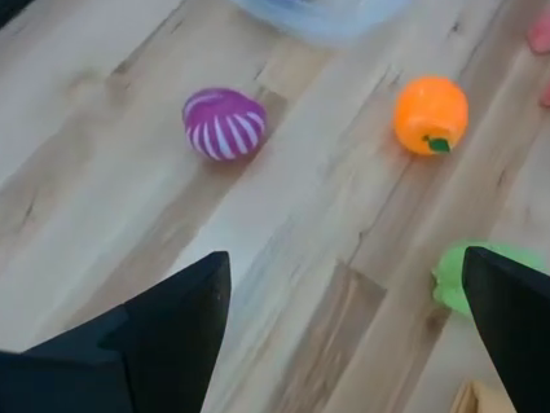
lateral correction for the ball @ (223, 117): left
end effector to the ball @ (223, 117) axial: 0.170 m
